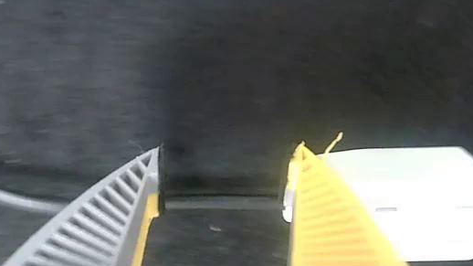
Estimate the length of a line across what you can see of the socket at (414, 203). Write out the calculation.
Real size ≈ 3.2 cm
Edge pixels: (414, 148), (416, 261)
Size in pixels = √((416 - 414)² + (261 - 148)²) = 113 px
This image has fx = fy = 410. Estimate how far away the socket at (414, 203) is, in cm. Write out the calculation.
Depth = focal length · real size / size in pixels = 410 · 3.2 / 113 = 11.6 cm
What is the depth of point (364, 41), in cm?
11.5
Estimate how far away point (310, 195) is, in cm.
9.9
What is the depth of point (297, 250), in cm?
8.2
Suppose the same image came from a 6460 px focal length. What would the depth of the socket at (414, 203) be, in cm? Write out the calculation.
Depth = focal length · real size / size in pixels = 6460 · 3.2 / 113 = 182.9 cm
